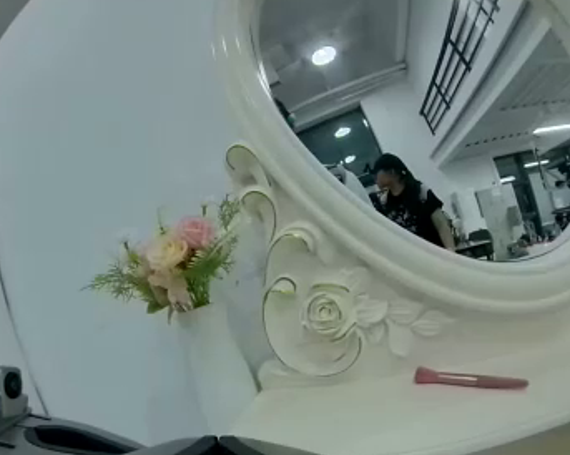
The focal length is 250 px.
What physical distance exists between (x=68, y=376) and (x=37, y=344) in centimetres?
23.8

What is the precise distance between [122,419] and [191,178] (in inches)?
24.03

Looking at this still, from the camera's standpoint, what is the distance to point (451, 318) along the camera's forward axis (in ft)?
0.814

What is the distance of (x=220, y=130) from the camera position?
369 mm

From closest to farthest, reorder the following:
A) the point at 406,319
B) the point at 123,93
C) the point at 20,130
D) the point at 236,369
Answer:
the point at 406,319 < the point at 236,369 < the point at 123,93 < the point at 20,130

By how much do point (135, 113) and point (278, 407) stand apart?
0.538 meters

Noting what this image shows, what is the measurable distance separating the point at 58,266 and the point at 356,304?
0.699 m

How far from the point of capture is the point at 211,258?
0.258m

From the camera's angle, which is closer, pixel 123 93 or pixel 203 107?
pixel 203 107

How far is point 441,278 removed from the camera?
0.806 feet

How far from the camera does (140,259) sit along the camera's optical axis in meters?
0.252

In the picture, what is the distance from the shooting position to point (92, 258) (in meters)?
0.448

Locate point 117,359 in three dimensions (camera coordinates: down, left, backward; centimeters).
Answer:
(28.0, 37.5, -42.3)

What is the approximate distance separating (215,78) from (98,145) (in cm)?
28.5

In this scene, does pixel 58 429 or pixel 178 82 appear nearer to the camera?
pixel 58 429

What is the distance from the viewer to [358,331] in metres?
0.269

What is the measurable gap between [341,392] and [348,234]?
0.181 meters

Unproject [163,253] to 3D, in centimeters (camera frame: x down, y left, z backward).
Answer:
(2.1, 11.8, -23.0)

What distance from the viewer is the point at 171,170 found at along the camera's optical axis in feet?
1.284

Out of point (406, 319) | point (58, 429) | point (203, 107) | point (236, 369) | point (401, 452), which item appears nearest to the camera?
point (58, 429)

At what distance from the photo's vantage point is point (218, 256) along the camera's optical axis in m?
0.267

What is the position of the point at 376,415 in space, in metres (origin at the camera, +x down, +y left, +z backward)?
(0.169, -0.098, -0.195)

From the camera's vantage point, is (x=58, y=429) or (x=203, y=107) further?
(x=203, y=107)
